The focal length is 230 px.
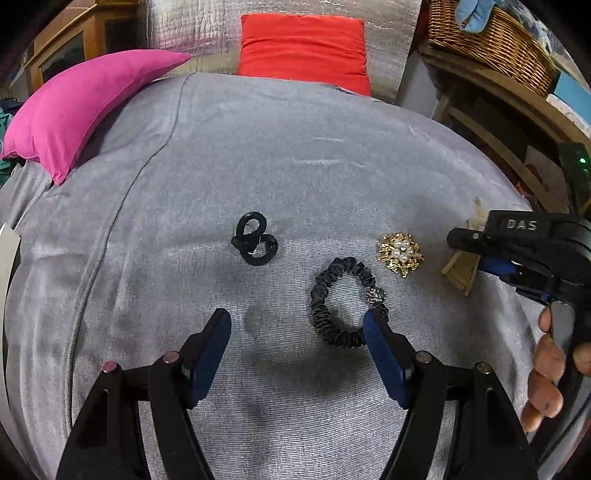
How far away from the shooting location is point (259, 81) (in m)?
0.425

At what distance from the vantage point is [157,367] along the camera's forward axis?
0.210 feet

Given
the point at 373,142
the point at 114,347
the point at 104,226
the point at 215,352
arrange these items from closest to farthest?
1. the point at 215,352
2. the point at 114,347
3. the point at 104,226
4. the point at 373,142

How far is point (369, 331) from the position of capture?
10.3 centimetres

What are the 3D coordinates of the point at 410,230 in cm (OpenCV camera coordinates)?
(10.4, -2.1, 18.6)

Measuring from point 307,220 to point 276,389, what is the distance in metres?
0.129

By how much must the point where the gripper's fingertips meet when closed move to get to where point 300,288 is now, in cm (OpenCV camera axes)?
(0.4, -1.1, 2.0)

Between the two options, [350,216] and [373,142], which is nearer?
[350,216]

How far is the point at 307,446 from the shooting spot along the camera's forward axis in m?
0.092

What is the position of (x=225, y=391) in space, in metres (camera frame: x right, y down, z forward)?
(-0.040, 0.080, 0.109)

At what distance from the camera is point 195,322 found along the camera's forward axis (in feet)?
0.441

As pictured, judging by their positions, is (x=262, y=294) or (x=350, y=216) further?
(x=350, y=216)

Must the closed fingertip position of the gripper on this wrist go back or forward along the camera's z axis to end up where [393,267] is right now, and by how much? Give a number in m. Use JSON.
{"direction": "forward", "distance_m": 0.029}

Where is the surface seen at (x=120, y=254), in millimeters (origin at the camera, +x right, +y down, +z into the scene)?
(-156, 0, 161)

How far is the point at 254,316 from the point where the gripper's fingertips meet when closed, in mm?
27

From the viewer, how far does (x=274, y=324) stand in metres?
0.136

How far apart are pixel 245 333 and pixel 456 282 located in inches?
6.49

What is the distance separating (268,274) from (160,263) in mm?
89

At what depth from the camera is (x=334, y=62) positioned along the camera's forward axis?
1.563 ft

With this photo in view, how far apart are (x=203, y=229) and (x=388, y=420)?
19.4cm

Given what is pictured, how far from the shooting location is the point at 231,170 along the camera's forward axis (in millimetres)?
229

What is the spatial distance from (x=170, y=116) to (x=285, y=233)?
33.9 cm

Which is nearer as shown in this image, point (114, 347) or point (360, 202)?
point (114, 347)

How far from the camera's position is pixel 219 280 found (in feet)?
0.499

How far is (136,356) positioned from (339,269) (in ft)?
0.508

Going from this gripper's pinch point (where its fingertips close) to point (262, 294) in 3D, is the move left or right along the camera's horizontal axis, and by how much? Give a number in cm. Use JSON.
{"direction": "left", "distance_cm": 2.1}

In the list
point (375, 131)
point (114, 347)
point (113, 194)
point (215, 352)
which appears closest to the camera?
point (215, 352)
